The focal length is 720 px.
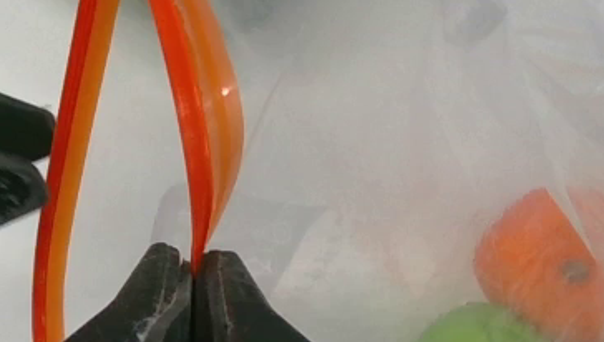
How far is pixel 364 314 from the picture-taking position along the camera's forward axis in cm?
36.8

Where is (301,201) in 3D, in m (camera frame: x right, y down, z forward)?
(-0.002, 0.017, 0.397)

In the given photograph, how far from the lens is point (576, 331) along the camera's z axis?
0.341 meters

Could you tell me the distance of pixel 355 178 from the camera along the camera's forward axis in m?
0.392

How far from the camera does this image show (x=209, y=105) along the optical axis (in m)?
0.134

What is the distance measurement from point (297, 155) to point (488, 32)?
12.1cm

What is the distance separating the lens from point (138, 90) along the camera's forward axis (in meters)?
0.483

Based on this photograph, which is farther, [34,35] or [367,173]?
[34,35]

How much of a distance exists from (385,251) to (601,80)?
14.2 cm

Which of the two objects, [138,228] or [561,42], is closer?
[561,42]

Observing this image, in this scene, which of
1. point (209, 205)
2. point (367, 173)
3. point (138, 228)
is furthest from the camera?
point (138, 228)

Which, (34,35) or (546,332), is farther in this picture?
(34,35)

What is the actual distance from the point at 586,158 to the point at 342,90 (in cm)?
12.8

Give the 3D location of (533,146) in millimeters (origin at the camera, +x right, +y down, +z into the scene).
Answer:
(113, -12, 373)

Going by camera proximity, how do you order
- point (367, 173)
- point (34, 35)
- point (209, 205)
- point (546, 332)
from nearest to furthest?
point (209, 205) → point (546, 332) → point (367, 173) → point (34, 35)

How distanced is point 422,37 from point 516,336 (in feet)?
0.540

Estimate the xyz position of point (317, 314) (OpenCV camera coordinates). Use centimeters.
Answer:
(0.7, 7.4, 37.4)

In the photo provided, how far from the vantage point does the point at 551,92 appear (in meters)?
0.387

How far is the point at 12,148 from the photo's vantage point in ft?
0.732

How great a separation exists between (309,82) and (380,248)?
10.5 cm

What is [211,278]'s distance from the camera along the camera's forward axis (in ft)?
0.400

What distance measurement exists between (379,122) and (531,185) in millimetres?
84

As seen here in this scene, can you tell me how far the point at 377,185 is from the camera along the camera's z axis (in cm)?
38.9
